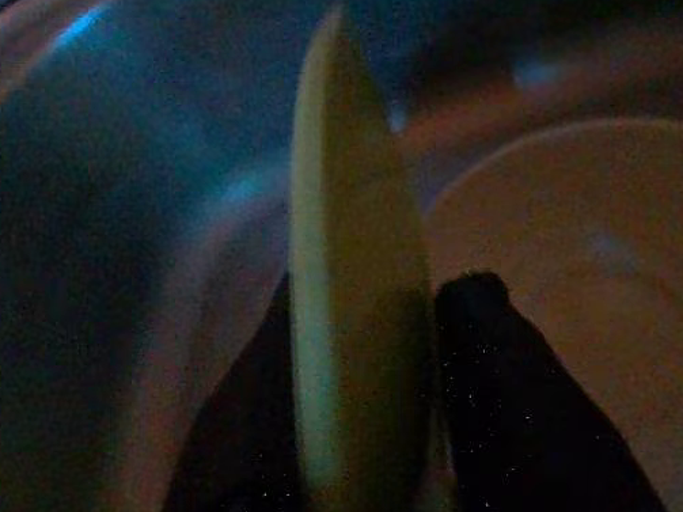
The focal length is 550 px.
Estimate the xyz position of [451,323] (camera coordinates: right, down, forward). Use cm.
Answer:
(1.6, 1.0, 8.1)

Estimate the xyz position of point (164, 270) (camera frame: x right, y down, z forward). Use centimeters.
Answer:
(-12.1, 1.0, 37.7)

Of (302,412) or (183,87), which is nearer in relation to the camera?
(302,412)

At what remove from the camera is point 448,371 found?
77 mm

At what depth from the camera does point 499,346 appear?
7.2 centimetres

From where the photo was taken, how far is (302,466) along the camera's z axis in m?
0.06

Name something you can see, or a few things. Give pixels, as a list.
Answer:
- pale bowl (592,298)

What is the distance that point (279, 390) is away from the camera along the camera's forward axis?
6.4cm

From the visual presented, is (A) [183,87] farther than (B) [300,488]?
Yes

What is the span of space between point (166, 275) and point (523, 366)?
34.1 centimetres

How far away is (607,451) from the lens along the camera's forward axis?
6.1 cm

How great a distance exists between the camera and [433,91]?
0.30 m

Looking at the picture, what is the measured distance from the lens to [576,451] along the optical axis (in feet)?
0.20

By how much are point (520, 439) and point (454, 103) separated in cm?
26.8

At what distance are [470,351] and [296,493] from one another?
3.0 cm

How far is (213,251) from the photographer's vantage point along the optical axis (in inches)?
14.90

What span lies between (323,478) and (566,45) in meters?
0.27
